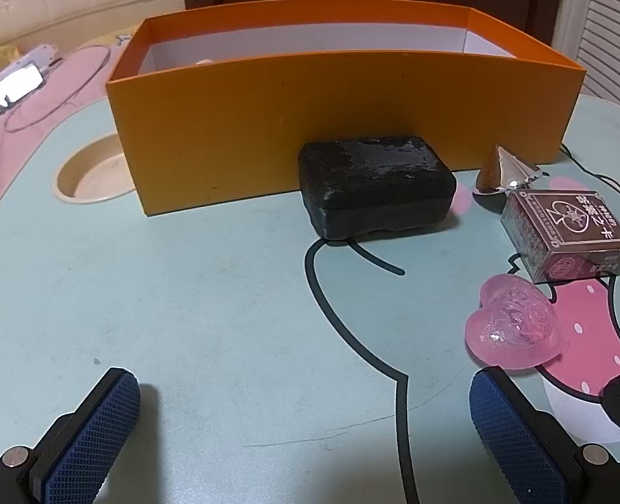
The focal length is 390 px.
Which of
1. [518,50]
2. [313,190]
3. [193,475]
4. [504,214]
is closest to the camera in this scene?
[193,475]

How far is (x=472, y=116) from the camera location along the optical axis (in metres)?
0.163

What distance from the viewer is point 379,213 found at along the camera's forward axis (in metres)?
0.143

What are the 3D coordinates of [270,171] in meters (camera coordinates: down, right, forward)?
(-0.034, -0.017, 0.164)

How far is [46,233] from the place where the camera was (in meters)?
0.160

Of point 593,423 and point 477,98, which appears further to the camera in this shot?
point 477,98

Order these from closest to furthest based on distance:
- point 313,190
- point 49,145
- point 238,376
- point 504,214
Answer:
point 238,376, point 313,190, point 504,214, point 49,145

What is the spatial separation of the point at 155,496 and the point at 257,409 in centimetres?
4.0

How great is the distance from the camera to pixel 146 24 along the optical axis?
0.194 m

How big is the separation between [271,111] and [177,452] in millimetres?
122

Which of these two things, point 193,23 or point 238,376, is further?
point 193,23

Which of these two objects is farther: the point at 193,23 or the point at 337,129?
the point at 193,23

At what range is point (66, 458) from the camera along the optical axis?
0.063 m

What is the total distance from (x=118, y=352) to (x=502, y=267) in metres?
0.148

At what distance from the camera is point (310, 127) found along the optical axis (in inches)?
5.97

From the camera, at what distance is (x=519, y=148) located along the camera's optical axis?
187mm

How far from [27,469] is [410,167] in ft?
0.499

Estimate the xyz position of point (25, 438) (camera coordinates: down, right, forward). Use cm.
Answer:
(6.1, -9.4, 9.2)

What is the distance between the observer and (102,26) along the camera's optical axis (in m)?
0.625

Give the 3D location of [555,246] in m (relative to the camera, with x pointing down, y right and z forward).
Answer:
(-0.002, 0.092, 0.126)

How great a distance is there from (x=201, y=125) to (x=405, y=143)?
3.26 inches

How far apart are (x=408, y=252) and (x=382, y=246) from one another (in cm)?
1.1

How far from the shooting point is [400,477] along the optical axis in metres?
0.092
